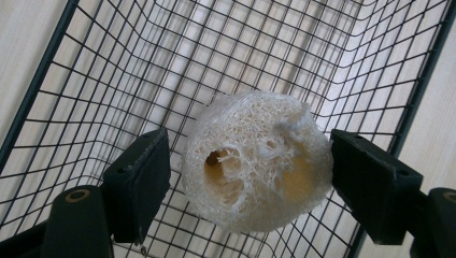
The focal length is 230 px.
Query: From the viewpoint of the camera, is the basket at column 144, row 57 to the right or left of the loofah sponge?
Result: Left
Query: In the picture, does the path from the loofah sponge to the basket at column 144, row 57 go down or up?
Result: Up
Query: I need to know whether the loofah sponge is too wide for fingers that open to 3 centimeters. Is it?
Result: Yep
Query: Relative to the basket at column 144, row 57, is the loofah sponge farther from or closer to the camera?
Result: Closer
